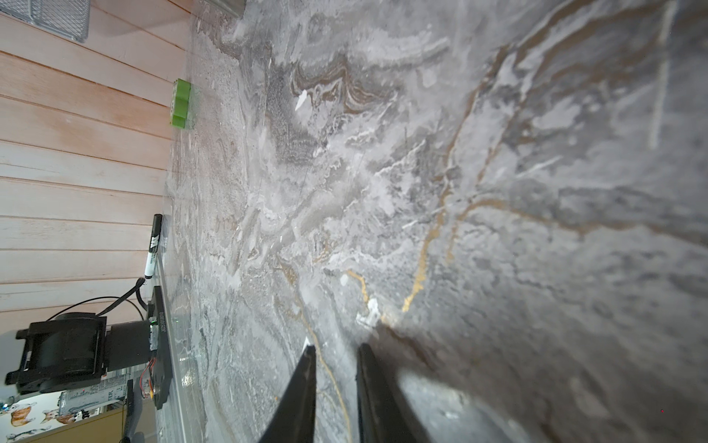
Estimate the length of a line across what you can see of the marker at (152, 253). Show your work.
Physical size ~ 14.4 cm
Edge pixels: (148, 278), (159, 214)
Apparent size = sqrt((159 - 148)**2 + (278 - 214)**2) = 65 px
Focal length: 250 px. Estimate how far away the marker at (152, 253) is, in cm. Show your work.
Depth = focal length * physical size / apparent size = 250 * 14.4 / 65 = 55.4 cm
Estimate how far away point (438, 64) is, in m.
0.085
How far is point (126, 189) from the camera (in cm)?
58.1
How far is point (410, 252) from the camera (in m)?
0.087
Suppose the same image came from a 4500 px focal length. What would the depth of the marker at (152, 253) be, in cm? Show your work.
Depth = focal length * physical size / apparent size = 4500 * 14.4 / 65 = 996.9 cm
